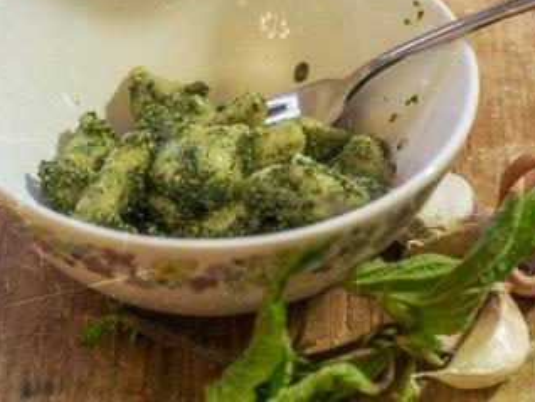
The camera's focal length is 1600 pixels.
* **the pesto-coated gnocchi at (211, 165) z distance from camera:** 43 cm.
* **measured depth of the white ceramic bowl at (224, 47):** 52 cm.
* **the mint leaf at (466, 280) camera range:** 40 cm.
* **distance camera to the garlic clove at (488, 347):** 43 cm.
